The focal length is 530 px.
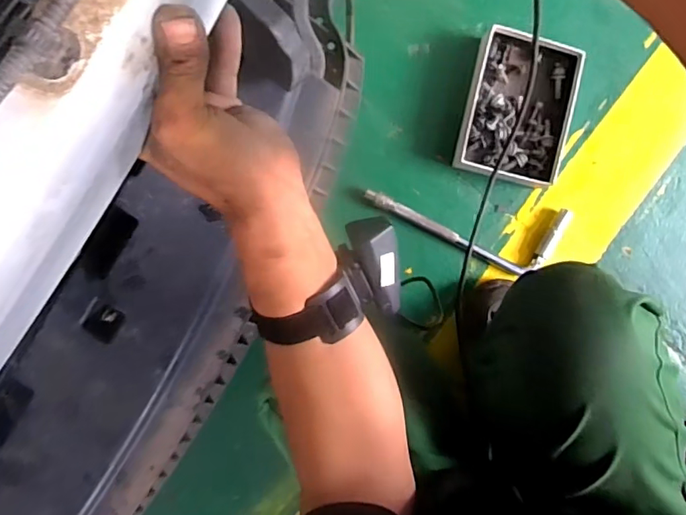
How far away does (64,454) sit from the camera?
0.541 metres

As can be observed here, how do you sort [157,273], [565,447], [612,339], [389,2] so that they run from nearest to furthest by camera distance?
1. [612,339]
2. [565,447]
3. [157,273]
4. [389,2]

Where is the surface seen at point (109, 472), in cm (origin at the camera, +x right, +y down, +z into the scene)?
(-23.4, 21.6, 54.9)

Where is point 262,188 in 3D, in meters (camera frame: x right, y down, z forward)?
(-0.045, -0.038, 0.298)

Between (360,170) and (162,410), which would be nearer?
(162,410)

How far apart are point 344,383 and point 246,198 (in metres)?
0.139

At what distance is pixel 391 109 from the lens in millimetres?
743

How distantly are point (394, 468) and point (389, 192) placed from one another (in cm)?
45.0

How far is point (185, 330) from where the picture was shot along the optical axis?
1.701 feet

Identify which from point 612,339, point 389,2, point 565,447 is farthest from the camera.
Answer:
point 389,2

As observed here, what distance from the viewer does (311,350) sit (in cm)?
34.3

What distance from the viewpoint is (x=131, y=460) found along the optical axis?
1.801 feet

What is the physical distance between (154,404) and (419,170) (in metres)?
0.455

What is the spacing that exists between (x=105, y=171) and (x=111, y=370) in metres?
0.307

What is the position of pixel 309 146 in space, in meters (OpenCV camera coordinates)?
(-0.031, -0.105, 0.501)

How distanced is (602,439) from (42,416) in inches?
20.05

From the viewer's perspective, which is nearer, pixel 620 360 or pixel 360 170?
pixel 620 360

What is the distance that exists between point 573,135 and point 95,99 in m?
0.719

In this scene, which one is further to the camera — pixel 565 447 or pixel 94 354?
pixel 94 354

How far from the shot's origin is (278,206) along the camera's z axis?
12.11 inches

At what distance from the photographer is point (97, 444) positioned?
540mm

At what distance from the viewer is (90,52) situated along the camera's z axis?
210 millimetres

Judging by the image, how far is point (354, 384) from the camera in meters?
0.356
